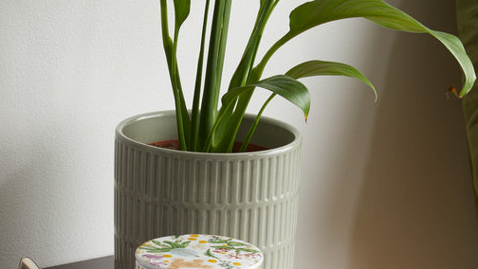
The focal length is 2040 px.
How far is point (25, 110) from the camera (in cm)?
157.0
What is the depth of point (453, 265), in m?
1.898
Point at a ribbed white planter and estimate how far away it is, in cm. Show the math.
Position in the image: (207, 195)
Edge pixels: (113, 183), (298, 208)
Size in pixels = sqrt((298 - 113)^2 + (208 - 183)^2) = 187 px
Actual size ≈ 13.5 cm
Depth = focal length * actual size / size in pixels = 2040 * 13.5 / 187 = 147.3 cm
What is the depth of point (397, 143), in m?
1.798
